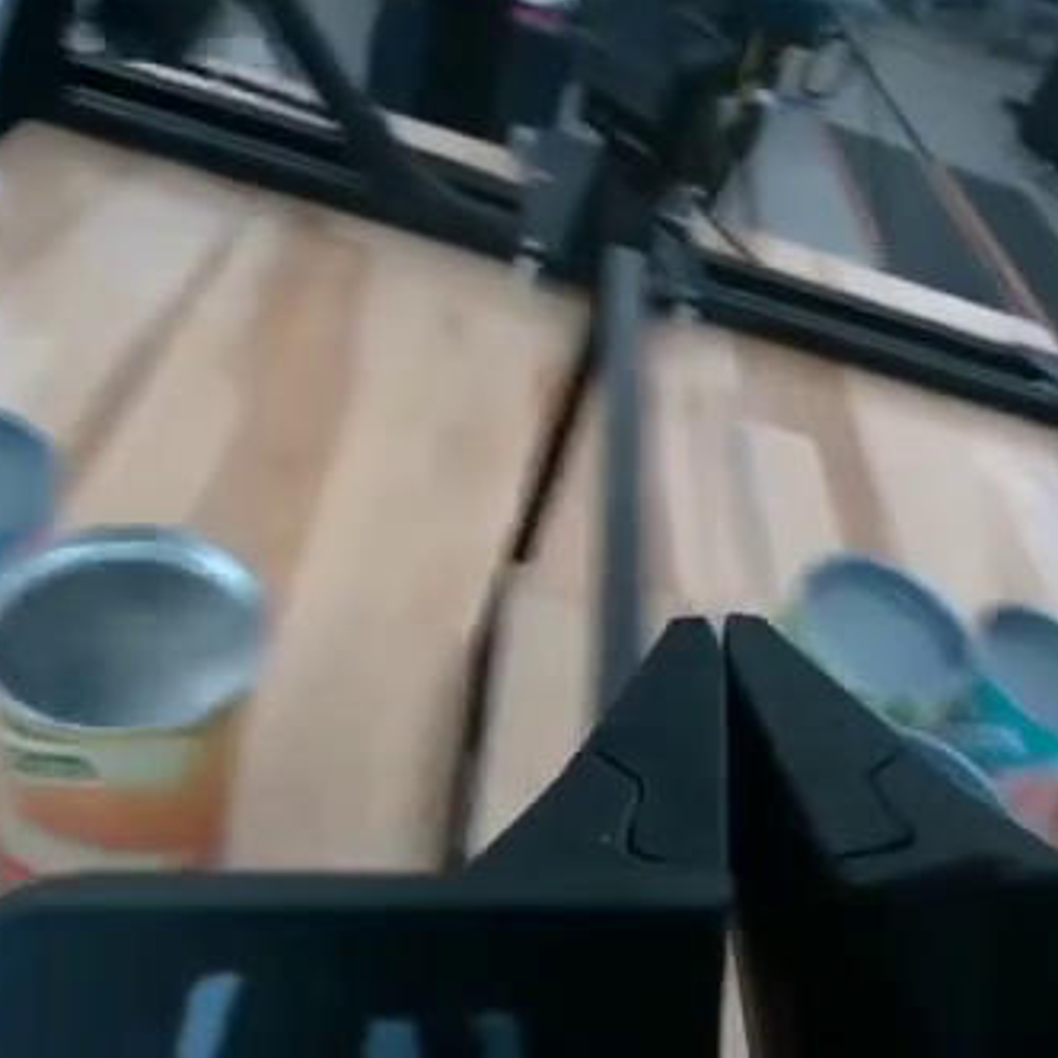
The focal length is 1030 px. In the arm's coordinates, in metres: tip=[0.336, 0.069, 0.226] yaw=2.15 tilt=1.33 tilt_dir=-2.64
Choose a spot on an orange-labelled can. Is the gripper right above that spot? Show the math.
Orange-labelled can: at (119, 693)
Where the gripper would land: below the image
Gap right in the image ≈ -0.096 m
Gap up in the image ≈ 0.095 m
Image right, in the arm's axes = (cos(yaw), sin(yaw)) = (cos(2.15), sin(2.15)) = (-0.547, 0.837)
Image up, in the arm's axes = (-sin(yaw), cos(yaw)) = (-0.837, -0.547)
Move = gap right · image right + gap up · image up = -0.096 · (-0.547, 0.837) + 0.095 · (-0.837, -0.547) = (-0.027, -0.132) m
New position = tip + move = (0.336, 0.069) + (-0.027, -0.132) = (0.309, -0.063) m
Length of the move = √((-0.027)² + (-0.132)²) = 0.135 m
Lined up (within 0.02 m)? 0.135 ≥ 0.02, so no
